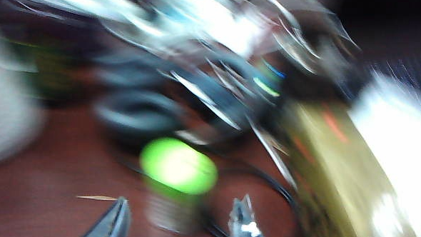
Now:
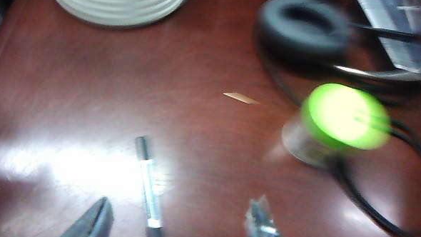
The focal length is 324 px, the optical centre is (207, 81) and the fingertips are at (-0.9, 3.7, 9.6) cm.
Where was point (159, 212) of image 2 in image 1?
out of view
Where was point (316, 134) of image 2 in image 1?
[171, 195]
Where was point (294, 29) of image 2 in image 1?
[132, 117]
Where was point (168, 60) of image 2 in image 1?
[27, 188]
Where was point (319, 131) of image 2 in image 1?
[171, 190]
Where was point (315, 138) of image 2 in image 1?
[174, 200]
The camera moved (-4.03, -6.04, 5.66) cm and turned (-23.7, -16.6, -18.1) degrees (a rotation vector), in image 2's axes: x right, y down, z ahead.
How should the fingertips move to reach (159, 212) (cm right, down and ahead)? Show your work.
Match in image 1: out of view, so can't triangulate
Depth by eye ~ 28.0 cm
Right of the camera = (x - centre x) * depth / focal length = (159 - 207) * 28.0 / 324 = -4.1 cm
Down from the camera = (y - centre y) * depth / focal length = (212 - 81) * 28.0 / 324 = 11.3 cm
From the fingertips = (right, down, depth) - fingertips = (-4.1, 11.3, 28.0) - (-0.9, 3.7, 9.6) = (-3.2, 7.6, 18.4) cm
If I closed now, would that point be between the fingertips? no
